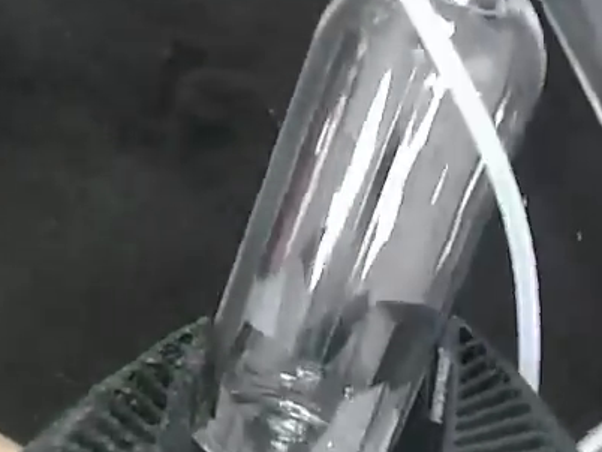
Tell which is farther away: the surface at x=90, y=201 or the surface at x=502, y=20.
the surface at x=90, y=201
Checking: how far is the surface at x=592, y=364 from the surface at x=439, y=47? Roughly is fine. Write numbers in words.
eight centimetres
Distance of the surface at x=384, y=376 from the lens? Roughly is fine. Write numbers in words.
twelve centimetres
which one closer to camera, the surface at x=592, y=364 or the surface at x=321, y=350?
the surface at x=321, y=350
